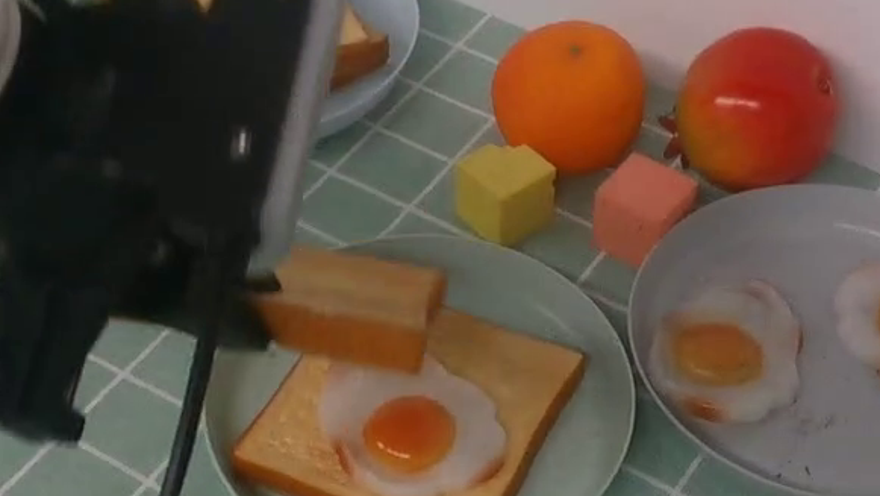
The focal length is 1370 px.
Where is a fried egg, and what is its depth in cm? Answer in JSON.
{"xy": [411, 433], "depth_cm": 57.1}
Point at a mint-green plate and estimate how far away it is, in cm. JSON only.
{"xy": [592, 439], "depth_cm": 59.4}
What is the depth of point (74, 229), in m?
0.369
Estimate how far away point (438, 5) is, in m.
0.780
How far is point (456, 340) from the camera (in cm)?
61.1
